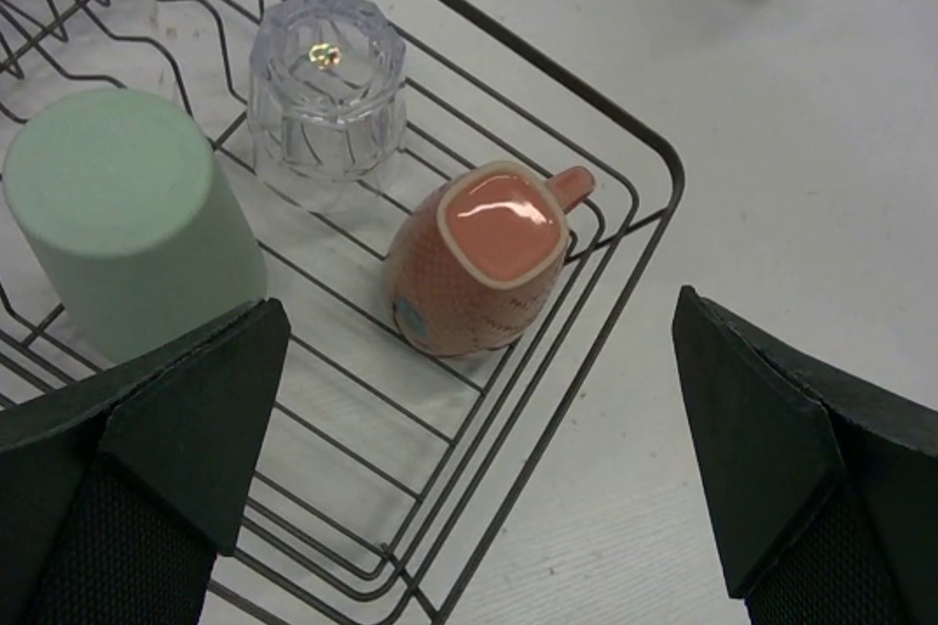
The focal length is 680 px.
After a 100 mm push forward along its pointing axis, is the end effector still shy of the salmon-pink mug? Yes or no? -> no
How far must the arm move sideways so the gripper is aligned with the cup seen at (121,201)? Answer in mm. -> left 112 mm
how far ahead of the gripper tips is the cup seen at (121,201) along its axis
Answer in mm. -> about 67 mm
